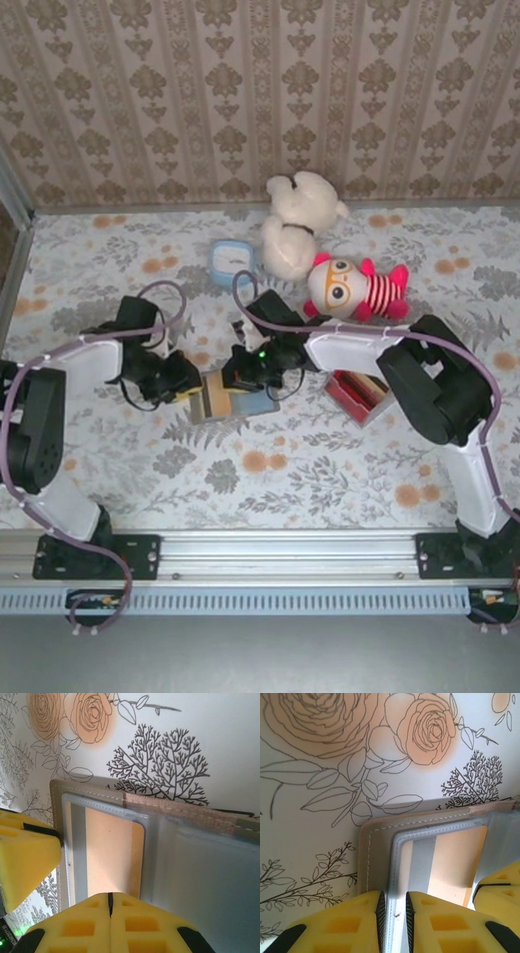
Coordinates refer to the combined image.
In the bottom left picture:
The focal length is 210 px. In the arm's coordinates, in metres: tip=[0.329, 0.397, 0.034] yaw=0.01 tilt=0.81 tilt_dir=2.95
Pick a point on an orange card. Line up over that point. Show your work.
Orange card: at (112, 850)
Going straight down, the gripper lands at: (128, 891)
Error right in the image ≈ -0.011 m
Error up in the image ≈ 0.018 m
Image right, in the arm's axes = (cos(yaw), sin(yaw)) = (cos(0.01), sin(0.01)) = (1.000, 0.010)
Image up, in the arm's axes = (-sin(yaw), cos(yaw)) = (-0.010, 1.000)
Move = error right × image right + error up × image up = -0.011 × (1.000, 0.010) + 0.018 × (-0.010, 1.000) = (-0.011, 0.018) m
New position = tip + move = (0.329, 0.397) + (-0.011, 0.018) = (0.318, 0.415) m
Distance to move = √((-0.011)² + 0.018²) = 0.021 m
Lined up already (within 0.02 m)? 0.021 ≥ 0.02, so no
